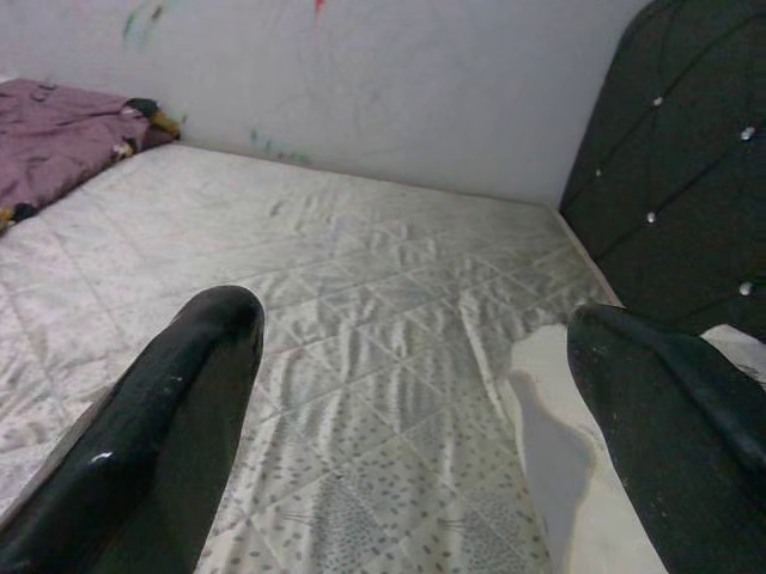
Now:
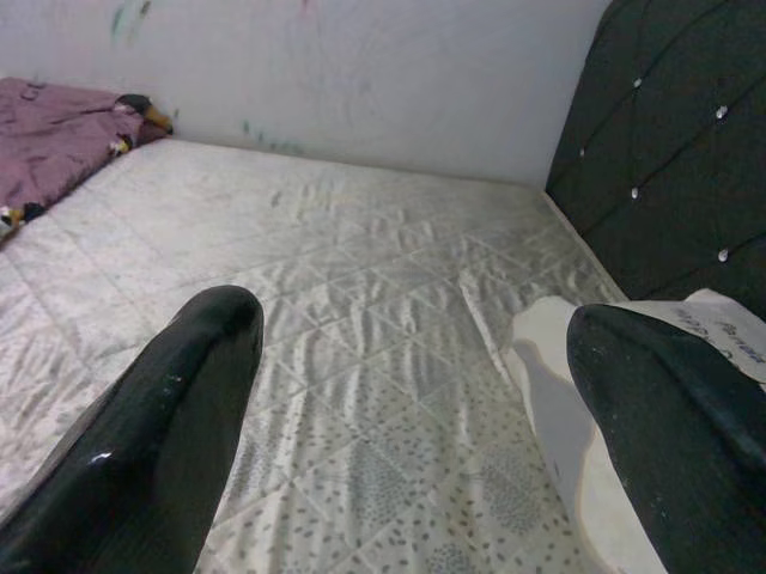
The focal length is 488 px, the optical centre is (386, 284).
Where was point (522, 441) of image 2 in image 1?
[511, 485]
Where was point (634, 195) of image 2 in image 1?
[651, 219]
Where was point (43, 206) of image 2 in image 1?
[36, 207]
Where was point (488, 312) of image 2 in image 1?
[487, 338]
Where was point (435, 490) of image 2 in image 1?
[408, 538]
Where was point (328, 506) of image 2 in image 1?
[285, 550]
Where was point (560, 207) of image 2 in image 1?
[574, 229]
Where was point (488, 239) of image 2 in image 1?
[495, 260]
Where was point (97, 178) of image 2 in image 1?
[96, 181]
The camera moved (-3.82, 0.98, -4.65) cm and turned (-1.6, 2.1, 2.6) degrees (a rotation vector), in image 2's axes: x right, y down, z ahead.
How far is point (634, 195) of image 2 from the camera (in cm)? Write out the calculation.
Match in image 1: (651, 219)
Lens distortion: small
Without the rotation = (651, 219) rotated by (1.6, -2.1, -2.6) degrees = (626, 195)
Disparity in x = 626 - 634 = -8 px, too small to triangulate
Estimated depth ≈ 94.2 cm
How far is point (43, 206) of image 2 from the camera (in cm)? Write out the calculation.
Match in image 1: (36, 207)
Lens distortion: small
Without the rotation = (36, 207) rotated by (1.6, -2.1, -2.6) degrees = (3, 208)
Disparity in x = 3 - 43 = -40 px
Pixels from centre = 3 - 386 = -383 px
Depth = (focal length * move right - pixels from centre * move ahead) / disparity = (488 * (-3.82) - (-383) * (-4.65)) / (-40) = (-1864.16 - 1780.95) / (-40) = -3645.11 / (-40) = 91.1 cm
